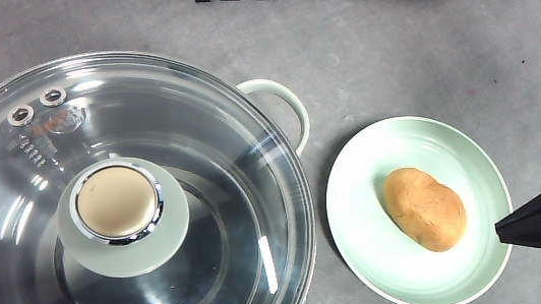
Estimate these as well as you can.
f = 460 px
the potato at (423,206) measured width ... 2.3 inches
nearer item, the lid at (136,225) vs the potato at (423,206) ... The lid
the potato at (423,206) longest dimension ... 3.6 inches
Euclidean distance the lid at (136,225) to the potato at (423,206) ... 11.7 inches
